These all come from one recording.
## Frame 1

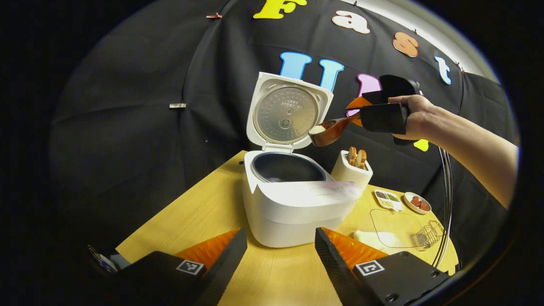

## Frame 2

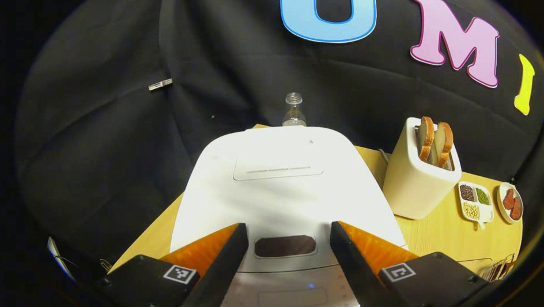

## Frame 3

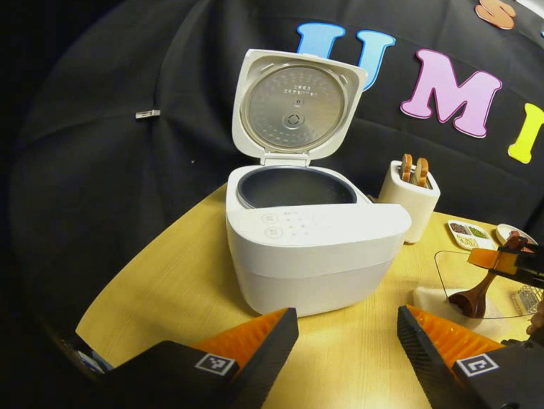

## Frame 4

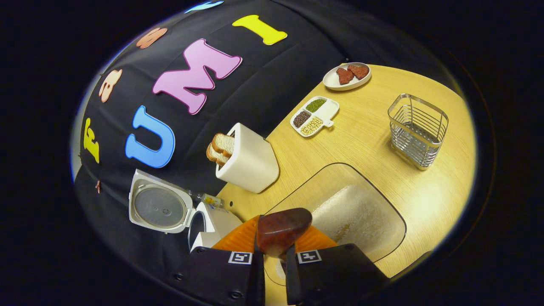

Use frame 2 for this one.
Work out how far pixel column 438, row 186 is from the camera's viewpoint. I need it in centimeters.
22
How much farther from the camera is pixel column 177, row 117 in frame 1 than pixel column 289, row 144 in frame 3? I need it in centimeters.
29
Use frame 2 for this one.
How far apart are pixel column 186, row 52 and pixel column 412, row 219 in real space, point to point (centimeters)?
97
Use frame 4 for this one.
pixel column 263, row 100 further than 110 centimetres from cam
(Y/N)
N
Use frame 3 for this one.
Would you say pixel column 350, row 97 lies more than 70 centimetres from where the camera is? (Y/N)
N
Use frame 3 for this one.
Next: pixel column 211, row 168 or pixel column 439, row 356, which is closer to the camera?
pixel column 439, row 356
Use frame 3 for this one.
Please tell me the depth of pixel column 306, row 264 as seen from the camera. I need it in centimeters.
23
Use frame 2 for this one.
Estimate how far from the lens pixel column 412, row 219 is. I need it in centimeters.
31
